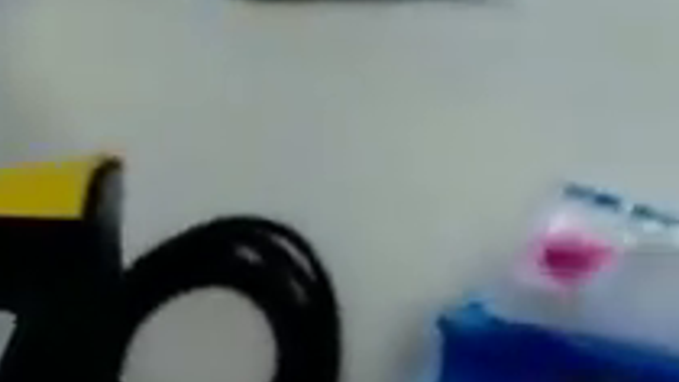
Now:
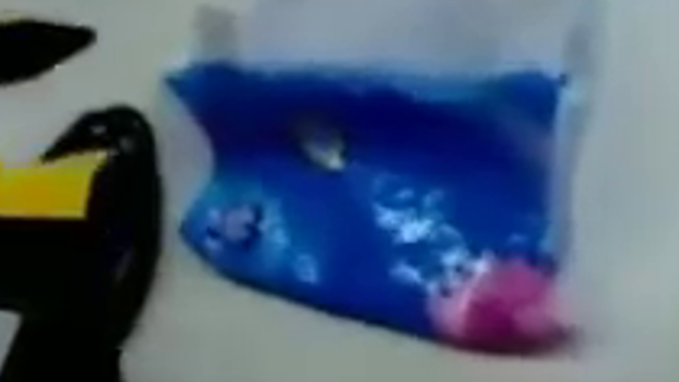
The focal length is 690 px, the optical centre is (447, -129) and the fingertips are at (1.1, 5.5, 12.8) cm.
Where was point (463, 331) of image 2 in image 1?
out of view
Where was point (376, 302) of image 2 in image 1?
out of view
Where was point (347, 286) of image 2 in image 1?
out of view
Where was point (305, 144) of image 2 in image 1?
out of view
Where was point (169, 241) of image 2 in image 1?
out of view
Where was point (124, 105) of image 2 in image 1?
[295, 227]
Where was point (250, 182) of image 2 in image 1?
out of view
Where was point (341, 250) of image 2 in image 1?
out of view
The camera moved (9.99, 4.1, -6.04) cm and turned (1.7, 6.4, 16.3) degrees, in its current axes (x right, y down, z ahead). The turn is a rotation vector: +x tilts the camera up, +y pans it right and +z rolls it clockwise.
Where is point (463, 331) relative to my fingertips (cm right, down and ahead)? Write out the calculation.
Same point in image 1: out of view, so can't triangulate
Estimated depth ~ 14.2 cm
Right of the camera ~ 0.4 cm
Down from the camera ~ 11.3 cm
Offset = (right, down, depth) - fingertips = (0.4, 11.3, 14.2) - (1.1, 5.5, 12.8) = (-0.7, 5.8, 1.4) cm
Between the fingers? no
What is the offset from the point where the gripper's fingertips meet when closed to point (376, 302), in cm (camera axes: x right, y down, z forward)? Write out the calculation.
Same point in image 1: out of view, so can't triangulate
Estimated depth ~ 15.7 cm
Right of the camera ~ -1.9 cm
Down from the camera ~ 11.5 cm
Offset = (right, down, depth) - fingertips = (-1.9, 11.5, 15.7) - (1.1, 5.5, 12.8) = (-3.0, 6.0, 2.9) cm
Between the fingers? no
